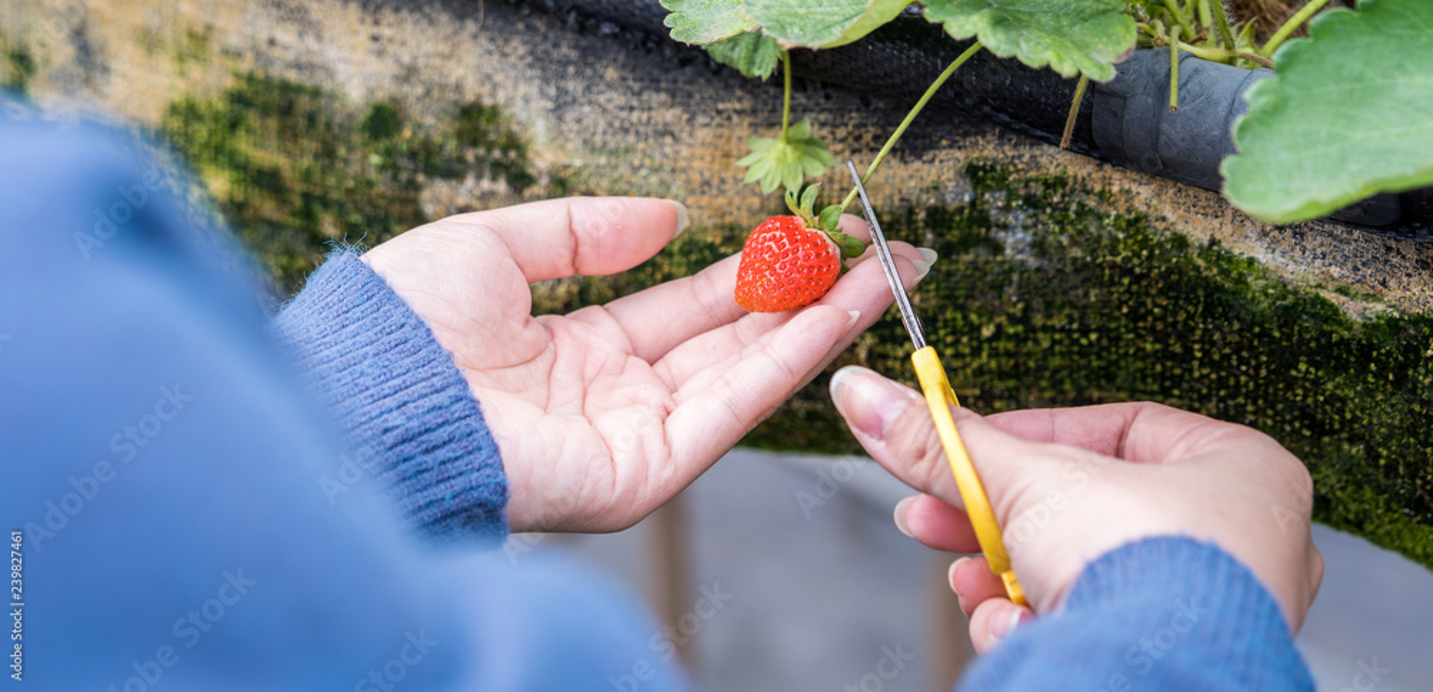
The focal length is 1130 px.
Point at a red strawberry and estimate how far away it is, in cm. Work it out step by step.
Pixel: (793, 258)
Endpoints: (741, 305), (840, 215)
Apparent size = √((840 − 741)² + (305 − 215)²) = 134 px
Real size ≈ 3.8 cm
Depth = focal length × real size ÷ apparent size = 1130 × 3.8 ÷ 134 = 32.0 cm
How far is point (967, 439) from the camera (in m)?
0.27
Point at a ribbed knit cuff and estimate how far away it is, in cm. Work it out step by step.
Pixel: (397, 397)
Endpoints: (314, 271), (495, 537)
Apparent size = √((495 − 314)² + (537 − 271)²) = 322 px
Real size ≈ 8.8 cm
Depth = focal length × real size ÷ apparent size = 1130 × 8.8 ÷ 322 = 30.9 cm
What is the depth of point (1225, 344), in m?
0.33
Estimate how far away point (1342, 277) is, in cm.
31.1
